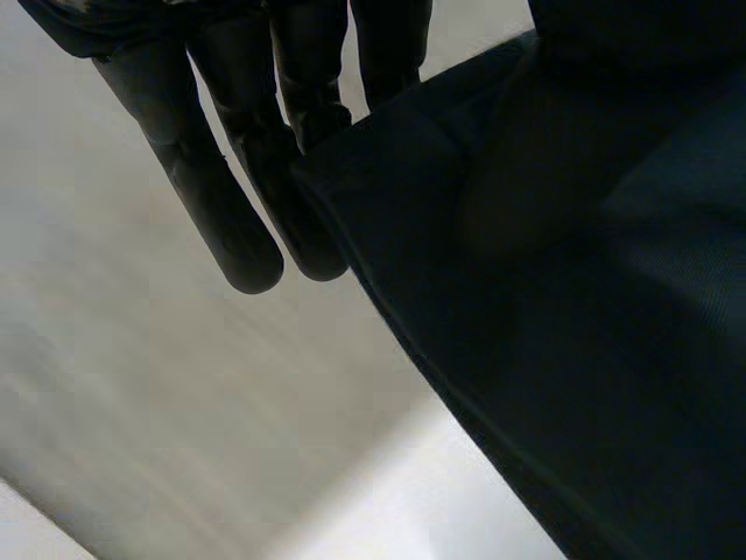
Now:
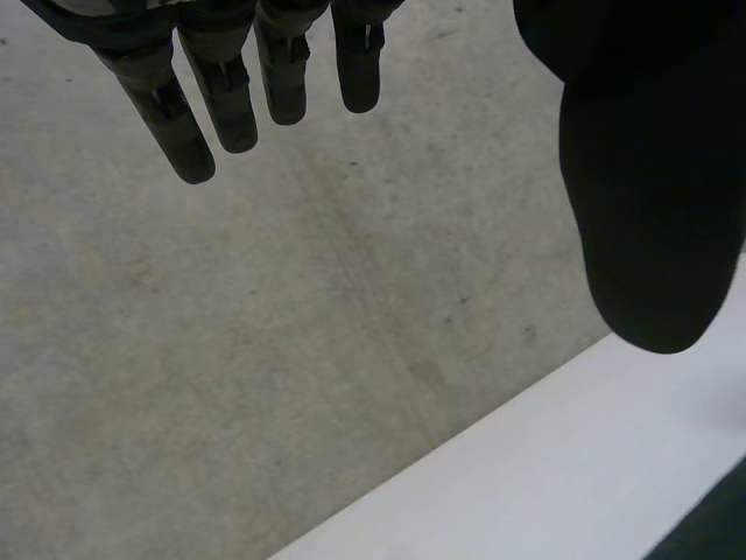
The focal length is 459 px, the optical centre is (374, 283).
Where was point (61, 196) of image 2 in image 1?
[5, 123]
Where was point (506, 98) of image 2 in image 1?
out of view
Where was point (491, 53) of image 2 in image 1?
out of view
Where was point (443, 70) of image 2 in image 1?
out of view
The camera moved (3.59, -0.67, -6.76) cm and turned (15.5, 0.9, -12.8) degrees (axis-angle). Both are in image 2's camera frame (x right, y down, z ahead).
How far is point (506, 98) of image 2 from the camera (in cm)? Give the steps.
In image 1: out of view, so can't triangulate
Depth by eye ≈ 76.0 cm
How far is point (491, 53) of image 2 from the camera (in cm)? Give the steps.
In image 1: out of view, so can't triangulate
Depth by eye ≈ 76.3 cm
